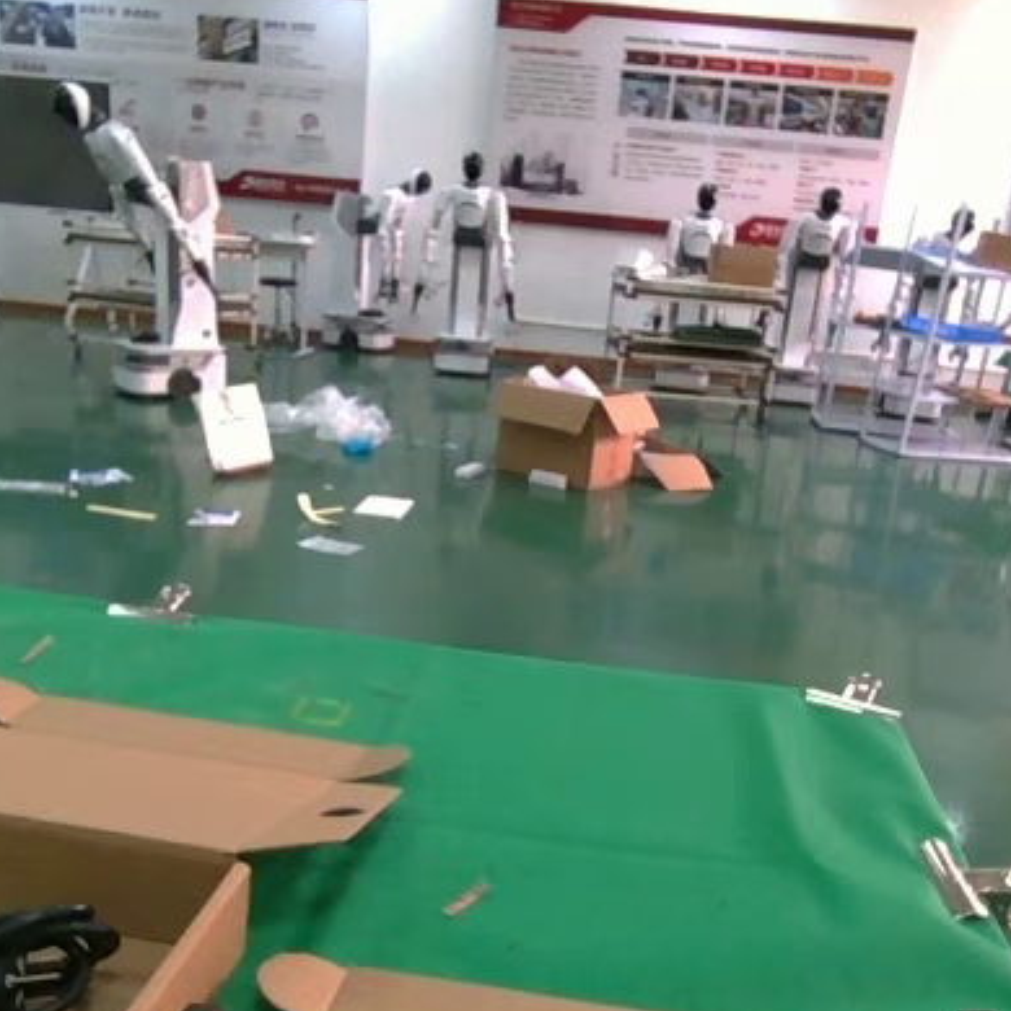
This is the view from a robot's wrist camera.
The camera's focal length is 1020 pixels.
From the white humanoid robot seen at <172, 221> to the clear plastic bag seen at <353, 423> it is 54.6 inches.
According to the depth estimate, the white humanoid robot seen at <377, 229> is 270.3 inches from the camera.
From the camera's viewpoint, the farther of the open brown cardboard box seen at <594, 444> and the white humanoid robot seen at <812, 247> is the white humanoid robot.
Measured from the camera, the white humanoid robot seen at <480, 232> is 269.5 inches away.
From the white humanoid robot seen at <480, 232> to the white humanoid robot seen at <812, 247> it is 86.1 inches.
